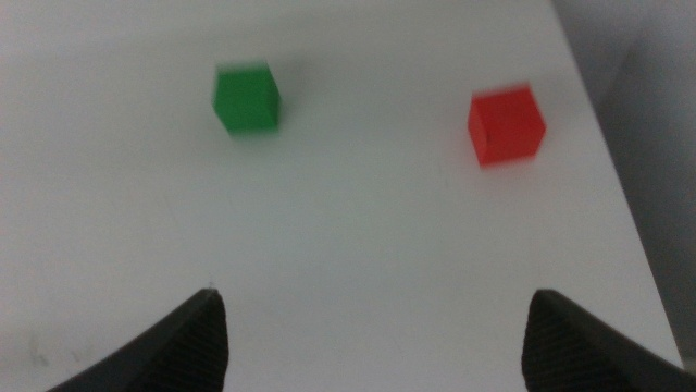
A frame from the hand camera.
Suppose the image were accidentally flipped horizontally. Would the red cube at 506,124 then show up to the right or left of the green cube at 247,98?
[A] right
[B] left
=> B
Suppose the picture is rotated 180 degrees. Which side of the gripper would the red cube at 506,124 then be on, right or left?
[A] right
[B] left
=> B
